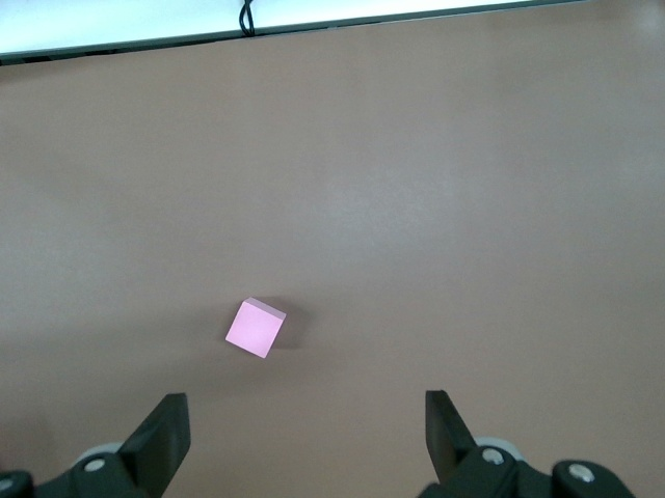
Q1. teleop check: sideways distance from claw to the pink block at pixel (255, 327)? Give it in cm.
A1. 9.7 centimetres left

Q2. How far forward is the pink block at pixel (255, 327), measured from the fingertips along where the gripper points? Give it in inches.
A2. Roughly 15.3 inches

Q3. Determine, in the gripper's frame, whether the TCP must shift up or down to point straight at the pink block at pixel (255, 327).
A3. Down

